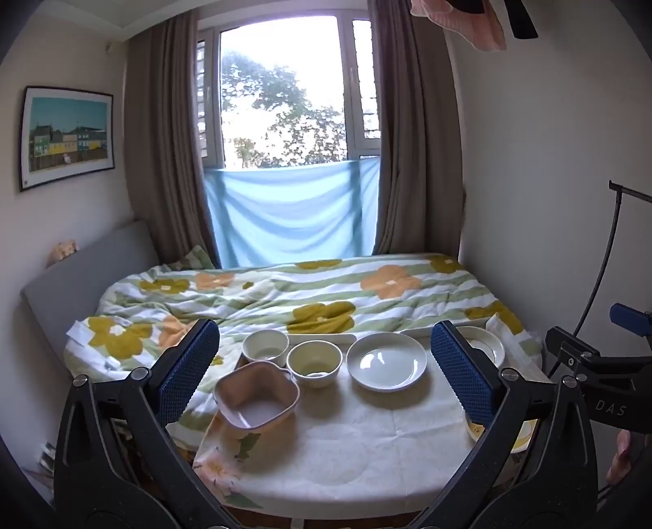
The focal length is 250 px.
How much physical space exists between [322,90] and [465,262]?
61.41 inches

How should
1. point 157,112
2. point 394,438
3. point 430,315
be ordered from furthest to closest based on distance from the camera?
point 157,112
point 430,315
point 394,438

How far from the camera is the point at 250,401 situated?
18.04 inches

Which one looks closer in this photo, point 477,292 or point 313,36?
point 477,292

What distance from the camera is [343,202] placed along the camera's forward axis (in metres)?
1.647

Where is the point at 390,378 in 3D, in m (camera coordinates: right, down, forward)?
(0.144, 0.280, 0.490)

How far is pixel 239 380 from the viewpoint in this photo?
17.99 inches

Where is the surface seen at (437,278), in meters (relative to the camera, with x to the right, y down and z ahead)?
(0.607, 0.143, 1.258)

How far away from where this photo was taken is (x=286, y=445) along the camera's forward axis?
13.87 inches

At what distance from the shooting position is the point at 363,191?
5.342 ft

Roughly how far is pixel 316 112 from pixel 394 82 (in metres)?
0.579

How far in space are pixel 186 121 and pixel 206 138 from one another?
0.229 metres

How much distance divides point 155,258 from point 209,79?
1335 mm

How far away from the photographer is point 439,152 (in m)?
1.444

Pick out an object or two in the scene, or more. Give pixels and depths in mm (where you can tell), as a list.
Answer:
- white-clothed table (346, 448): 340 mm
- curtained window (281, 102)
- flowered quilt (285, 293): 1235 mm
- pink bowl (257, 395): 471 mm
- duck plate (485, 345)
- plain white plate (386, 360): 543 mm

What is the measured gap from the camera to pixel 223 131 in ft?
4.966

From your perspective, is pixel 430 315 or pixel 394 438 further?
pixel 430 315

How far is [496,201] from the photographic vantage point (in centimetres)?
114.8
